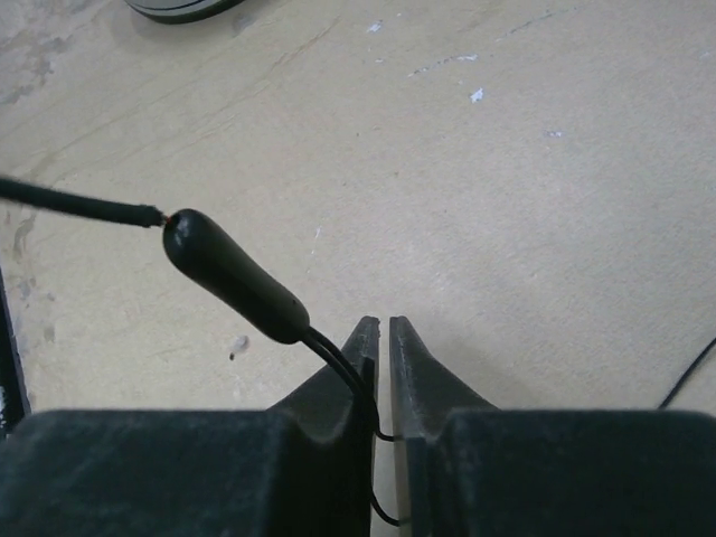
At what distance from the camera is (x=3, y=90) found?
34.2cm

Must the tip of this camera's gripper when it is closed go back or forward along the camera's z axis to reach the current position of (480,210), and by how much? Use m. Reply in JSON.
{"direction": "forward", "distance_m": 0.025}

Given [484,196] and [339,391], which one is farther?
[484,196]

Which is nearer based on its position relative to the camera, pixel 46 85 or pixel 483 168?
pixel 483 168

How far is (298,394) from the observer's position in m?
0.088

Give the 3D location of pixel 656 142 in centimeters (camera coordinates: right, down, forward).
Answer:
(10.2, -4.3, 16.0)

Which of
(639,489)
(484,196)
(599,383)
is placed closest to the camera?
(639,489)

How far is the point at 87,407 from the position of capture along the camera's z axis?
205mm

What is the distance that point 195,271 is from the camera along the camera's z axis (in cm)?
7.8

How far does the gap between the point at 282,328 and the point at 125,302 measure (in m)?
0.152

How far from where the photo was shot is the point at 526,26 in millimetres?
201

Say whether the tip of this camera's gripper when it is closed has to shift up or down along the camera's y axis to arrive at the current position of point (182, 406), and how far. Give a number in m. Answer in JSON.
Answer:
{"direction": "down", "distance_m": 0.035}

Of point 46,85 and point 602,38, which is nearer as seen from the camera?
point 602,38

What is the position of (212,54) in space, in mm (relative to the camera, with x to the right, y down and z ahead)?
(-80, -117, 272)

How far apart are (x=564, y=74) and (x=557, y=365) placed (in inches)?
4.49

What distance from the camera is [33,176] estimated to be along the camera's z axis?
0.944ft

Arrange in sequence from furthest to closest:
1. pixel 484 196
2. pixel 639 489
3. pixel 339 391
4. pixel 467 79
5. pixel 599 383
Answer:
pixel 467 79, pixel 484 196, pixel 599 383, pixel 339 391, pixel 639 489

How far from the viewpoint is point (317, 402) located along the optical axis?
0.271ft

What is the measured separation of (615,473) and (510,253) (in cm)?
14.0

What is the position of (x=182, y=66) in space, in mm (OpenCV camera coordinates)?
(-97, -112, 277)

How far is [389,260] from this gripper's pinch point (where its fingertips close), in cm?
3.7

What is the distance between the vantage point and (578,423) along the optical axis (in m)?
0.032

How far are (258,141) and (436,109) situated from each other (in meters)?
0.085

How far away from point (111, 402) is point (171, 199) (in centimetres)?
9.4

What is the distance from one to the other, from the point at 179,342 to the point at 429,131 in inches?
5.22

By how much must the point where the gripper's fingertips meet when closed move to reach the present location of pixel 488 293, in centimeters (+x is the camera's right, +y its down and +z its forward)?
(3.6, -0.9, 1.2)

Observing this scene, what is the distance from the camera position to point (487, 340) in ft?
0.508
